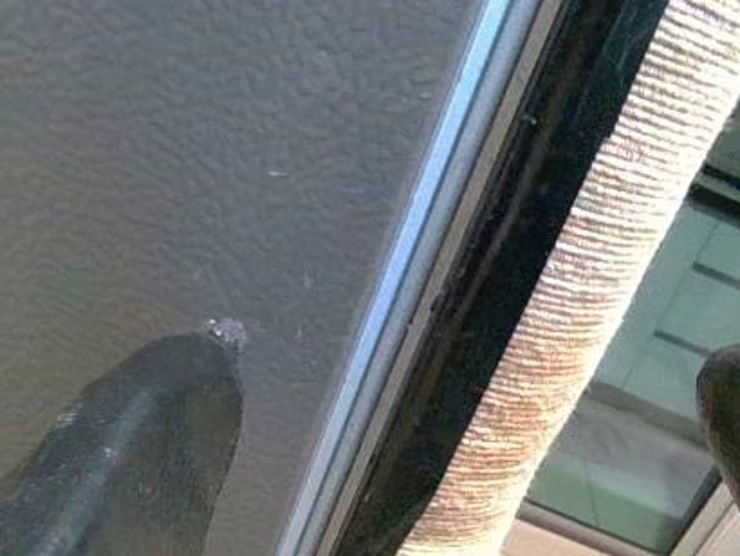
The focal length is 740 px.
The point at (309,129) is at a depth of 10.4 cm.
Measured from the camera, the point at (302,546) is 13.8 cm away.
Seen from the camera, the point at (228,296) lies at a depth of 11.3 cm.
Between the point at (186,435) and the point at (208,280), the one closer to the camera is the point at (186,435).
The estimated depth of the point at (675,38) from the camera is 9.5 cm.
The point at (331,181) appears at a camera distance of 10.7 cm.
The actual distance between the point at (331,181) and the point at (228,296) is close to 2.4 cm.
